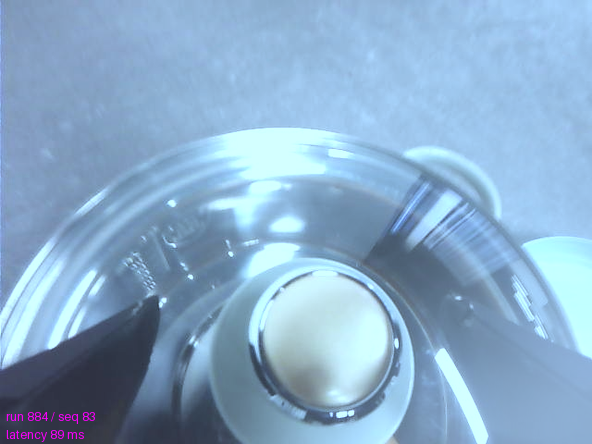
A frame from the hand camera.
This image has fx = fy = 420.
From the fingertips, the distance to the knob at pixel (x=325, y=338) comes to 0.5 in.
